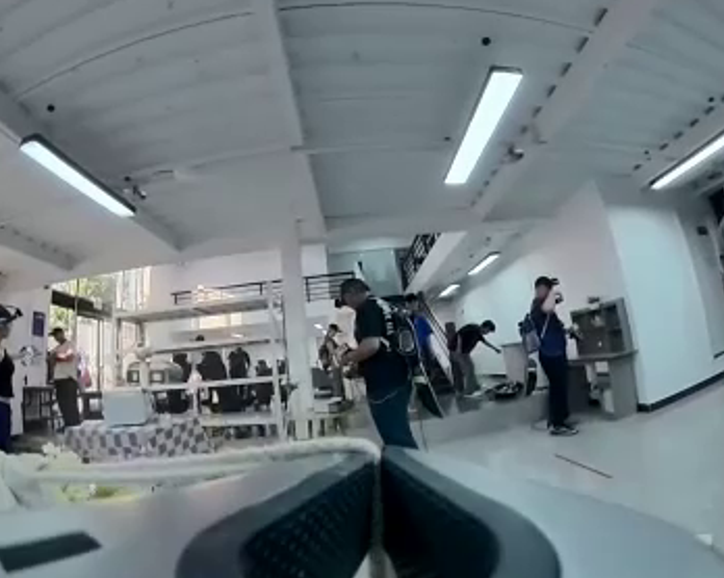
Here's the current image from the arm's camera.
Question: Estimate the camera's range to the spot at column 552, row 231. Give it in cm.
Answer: Its depth is about 399.6 cm.

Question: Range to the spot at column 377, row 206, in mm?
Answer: Looks like 3704 mm.

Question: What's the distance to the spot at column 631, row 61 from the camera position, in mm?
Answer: Roughly 1564 mm.

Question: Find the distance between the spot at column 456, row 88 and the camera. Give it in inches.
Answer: About 78.9 in.

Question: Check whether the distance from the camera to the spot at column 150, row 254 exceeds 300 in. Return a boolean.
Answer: false

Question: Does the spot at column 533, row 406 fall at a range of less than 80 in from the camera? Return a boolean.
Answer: false

